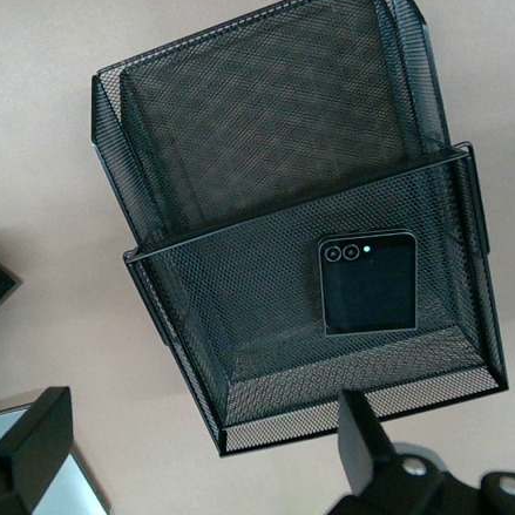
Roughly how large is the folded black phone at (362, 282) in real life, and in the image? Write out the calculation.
True size ≈ 7.0 cm
Edge pixels: (322, 285), (417, 279)
Apparent size = sqrt((417 - 322)^2 + (285 - 279)^2) = 95 px
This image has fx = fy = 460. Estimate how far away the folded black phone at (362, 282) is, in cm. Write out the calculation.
Depth = focal length * true size / apparent size = 460 * 7.0 / 95 = 33.9 cm
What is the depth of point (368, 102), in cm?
43.0
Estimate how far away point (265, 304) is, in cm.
50.2
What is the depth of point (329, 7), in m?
0.40
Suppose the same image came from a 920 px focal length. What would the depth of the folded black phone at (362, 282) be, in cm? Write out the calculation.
Depth = focal length * true size / apparent size = 920 * 7.0 / 95 = 67.8 cm
